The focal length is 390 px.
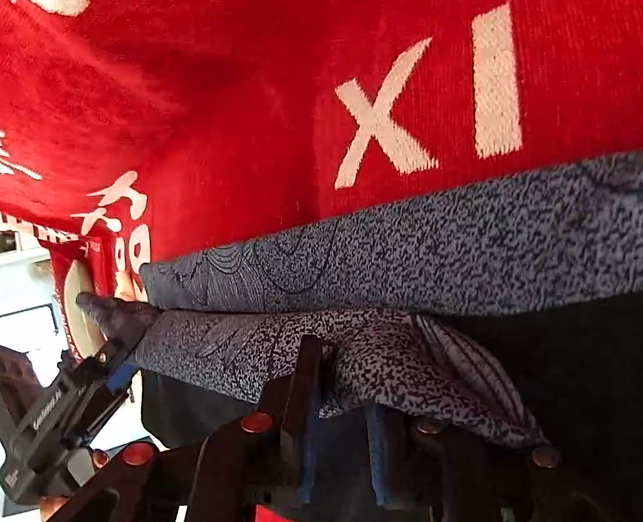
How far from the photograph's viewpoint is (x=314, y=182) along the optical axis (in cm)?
17.1

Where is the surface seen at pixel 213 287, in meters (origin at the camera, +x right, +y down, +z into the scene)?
(-0.060, 0.015, 0.208)

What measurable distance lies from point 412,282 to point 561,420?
2.52 inches

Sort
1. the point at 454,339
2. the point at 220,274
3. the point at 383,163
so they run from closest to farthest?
the point at 454,339 < the point at 383,163 < the point at 220,274

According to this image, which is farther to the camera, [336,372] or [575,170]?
[336,372]

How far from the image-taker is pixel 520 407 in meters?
0.085

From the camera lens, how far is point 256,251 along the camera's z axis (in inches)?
6.93

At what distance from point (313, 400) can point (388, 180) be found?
84 millimetres

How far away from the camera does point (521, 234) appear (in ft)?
0.289

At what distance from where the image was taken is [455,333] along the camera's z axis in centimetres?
10.5

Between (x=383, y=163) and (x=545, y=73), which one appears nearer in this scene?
(x=545, y=73)

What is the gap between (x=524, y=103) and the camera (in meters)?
0.094

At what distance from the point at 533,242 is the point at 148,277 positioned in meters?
0.277

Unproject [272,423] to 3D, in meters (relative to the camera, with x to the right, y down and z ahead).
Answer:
(-0.012, 0.037, 0.083)

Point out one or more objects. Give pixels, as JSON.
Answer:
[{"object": "grey band", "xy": [539, 239]}]

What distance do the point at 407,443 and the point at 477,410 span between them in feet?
0.059

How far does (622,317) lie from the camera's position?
7.2 centimetres

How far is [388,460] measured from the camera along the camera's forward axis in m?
0.075
